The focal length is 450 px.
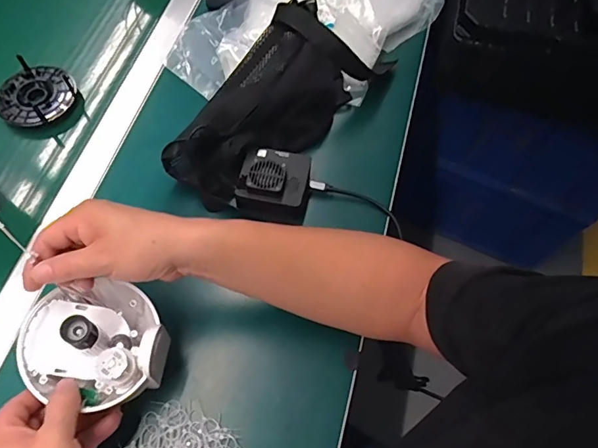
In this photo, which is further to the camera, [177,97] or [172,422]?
[177,97]

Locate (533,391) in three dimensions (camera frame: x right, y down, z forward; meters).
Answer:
(0.132, 0.095, 0.254)

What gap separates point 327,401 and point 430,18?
541mm

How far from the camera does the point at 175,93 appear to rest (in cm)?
60.3

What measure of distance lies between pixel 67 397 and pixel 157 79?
428 millimetres

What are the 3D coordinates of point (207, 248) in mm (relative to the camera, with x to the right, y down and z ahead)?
(-73, 20, 354)

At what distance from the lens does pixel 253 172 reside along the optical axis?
0.501 metres

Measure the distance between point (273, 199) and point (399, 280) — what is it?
174 mm

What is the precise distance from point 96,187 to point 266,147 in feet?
0.691

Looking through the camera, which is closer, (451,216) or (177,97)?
(177,97)

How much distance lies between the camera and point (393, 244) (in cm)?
40.9

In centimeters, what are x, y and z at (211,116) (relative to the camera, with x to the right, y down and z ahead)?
(-9.8, -11.8, 50.4)

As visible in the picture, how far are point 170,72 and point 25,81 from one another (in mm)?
190

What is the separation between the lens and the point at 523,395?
0.260 m

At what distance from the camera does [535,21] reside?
70.5 cm

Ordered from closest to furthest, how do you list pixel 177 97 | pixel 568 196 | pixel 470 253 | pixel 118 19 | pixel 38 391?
pixel 38 391 < pixel 177 97 < pixel 118 19 < pixel 568 196 < pixel 470 253

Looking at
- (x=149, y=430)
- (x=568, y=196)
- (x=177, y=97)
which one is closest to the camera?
(x=149, y=430)

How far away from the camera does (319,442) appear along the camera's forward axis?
0.413 meters

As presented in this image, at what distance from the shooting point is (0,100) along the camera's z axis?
0.571 metres

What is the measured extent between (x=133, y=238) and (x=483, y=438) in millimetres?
274

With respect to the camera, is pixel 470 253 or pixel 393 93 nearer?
pixel 393 93

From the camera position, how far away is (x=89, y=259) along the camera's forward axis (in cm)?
33.9

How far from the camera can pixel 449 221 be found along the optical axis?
126.8cm
